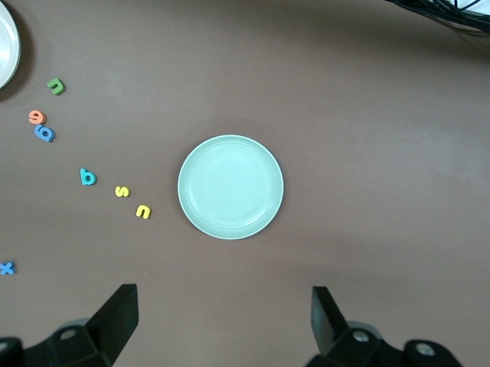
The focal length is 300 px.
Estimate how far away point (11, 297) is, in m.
0.59
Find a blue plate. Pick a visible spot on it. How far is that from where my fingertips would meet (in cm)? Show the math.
Where the fingertips would meet: pixel (227, 292), depth ≈ 16.4 cm
Blue plate: pixel (230, 187), depth ≈ 57.8 cm
Ahead = object depth - fingertip depth = 57.8 - 16.4 = 41.4 cm
Right of the fingertips ≈ -2.0 cm
Down from the fingertips ≈ -5.4 cm
Total distance = √(ahead² + right² + down²) = √(41.4² + (-2.0)² + (-5.4)²) = 41.8 cm
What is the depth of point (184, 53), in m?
0.55
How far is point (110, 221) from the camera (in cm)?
58.4
